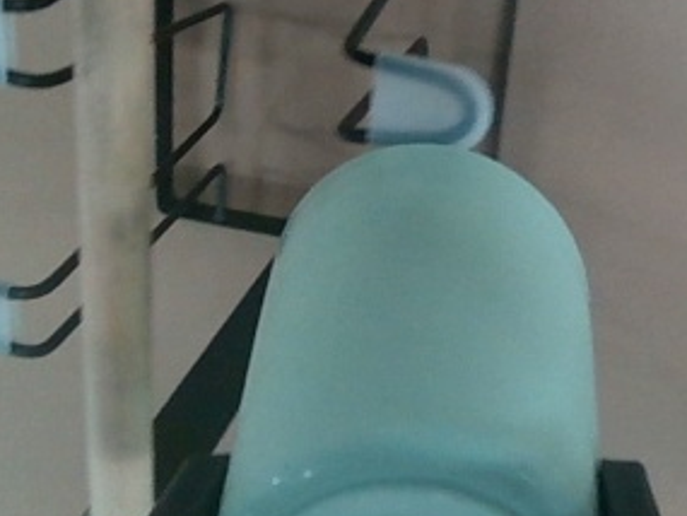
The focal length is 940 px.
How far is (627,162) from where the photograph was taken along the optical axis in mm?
336

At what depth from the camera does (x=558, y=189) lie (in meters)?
0.348

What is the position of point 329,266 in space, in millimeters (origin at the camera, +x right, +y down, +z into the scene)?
(-2, 1, 169)

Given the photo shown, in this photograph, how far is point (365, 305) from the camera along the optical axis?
0.155m

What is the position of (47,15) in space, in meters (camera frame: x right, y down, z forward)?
(-0.113, -0.094, 0.371)

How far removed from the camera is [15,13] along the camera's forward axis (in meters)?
0.203

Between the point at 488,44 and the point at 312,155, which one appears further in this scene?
the point at 312,155

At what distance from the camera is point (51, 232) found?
1.375 ft

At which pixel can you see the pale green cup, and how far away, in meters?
[408, 406], 0.134 meters

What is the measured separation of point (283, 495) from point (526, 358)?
0.043 meters

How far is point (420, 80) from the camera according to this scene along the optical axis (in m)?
0.188

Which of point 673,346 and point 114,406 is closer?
point 114,406

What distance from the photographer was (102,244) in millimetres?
195

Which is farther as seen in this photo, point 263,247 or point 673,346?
point 263,247

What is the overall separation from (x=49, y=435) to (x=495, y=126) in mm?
268

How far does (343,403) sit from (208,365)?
0.503 ft

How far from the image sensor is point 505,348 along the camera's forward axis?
146 mm

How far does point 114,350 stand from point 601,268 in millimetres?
212
